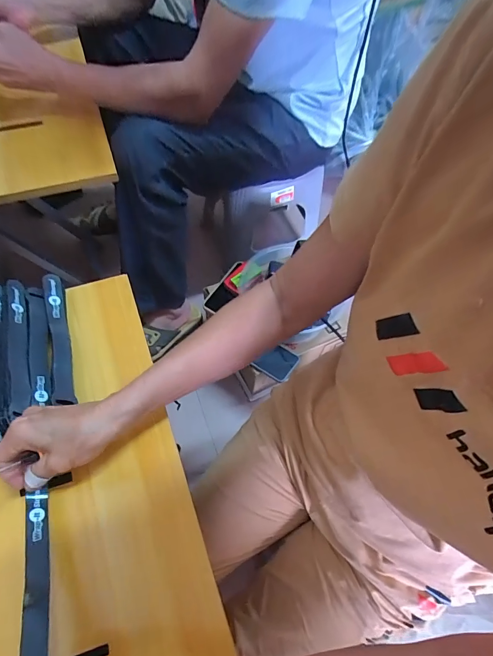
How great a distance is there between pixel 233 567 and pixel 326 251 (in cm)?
42.2

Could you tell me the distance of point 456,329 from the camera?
214 millimetres

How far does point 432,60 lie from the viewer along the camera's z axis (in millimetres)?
218

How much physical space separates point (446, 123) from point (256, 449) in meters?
0.373

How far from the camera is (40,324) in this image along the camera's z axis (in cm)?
40.2

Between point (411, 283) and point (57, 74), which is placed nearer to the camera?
point (411, 283)

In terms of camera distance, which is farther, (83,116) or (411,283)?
(83,116)

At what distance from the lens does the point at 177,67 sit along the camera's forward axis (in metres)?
0.616

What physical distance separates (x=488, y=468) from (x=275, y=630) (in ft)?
1.196

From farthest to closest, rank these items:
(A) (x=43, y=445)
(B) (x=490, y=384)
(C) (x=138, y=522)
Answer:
(C) (x=138, y=522)
(A) (x=43, y=445)
(B) (x=490, y=384)

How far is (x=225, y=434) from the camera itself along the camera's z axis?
0.833 m

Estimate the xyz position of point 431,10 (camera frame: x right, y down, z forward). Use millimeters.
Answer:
(777, -1308, 1908)

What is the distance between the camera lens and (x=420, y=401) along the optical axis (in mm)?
249

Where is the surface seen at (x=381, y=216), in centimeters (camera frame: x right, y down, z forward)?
(8.5, -6.4, 25.5)

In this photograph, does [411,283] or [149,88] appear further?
[149,88]

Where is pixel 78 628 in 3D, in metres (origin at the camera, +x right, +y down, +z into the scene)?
(-0.169, 0.303, 0.280)

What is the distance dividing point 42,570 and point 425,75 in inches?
17.22

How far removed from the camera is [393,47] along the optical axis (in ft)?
4.608

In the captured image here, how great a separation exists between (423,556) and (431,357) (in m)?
0.244

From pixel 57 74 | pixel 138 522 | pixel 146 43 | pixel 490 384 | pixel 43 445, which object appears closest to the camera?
pixel 490 384

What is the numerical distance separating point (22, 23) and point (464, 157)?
0.861 meters

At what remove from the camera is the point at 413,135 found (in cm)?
23.0

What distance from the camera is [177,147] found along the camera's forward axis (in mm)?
663
